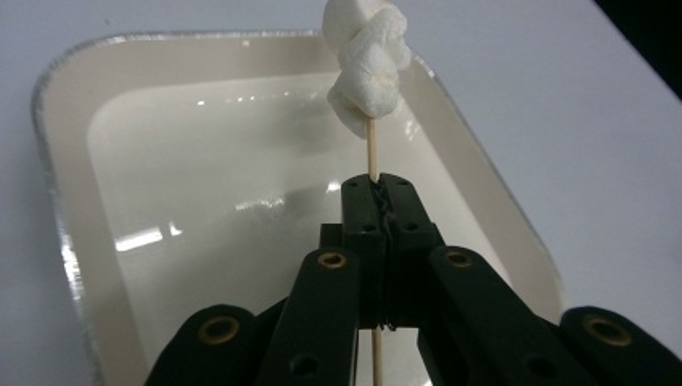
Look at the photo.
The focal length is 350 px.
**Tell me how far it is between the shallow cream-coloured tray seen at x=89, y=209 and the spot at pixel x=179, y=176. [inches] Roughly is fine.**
1 inch

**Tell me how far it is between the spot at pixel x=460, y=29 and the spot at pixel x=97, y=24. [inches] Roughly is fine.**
8 inches

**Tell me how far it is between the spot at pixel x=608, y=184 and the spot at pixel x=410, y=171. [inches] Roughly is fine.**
6 inches

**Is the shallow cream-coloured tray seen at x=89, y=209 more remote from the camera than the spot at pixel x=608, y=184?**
No

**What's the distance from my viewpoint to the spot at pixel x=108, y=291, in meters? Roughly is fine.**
0.09 meters

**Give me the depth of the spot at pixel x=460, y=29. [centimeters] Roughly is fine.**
23 centimeters

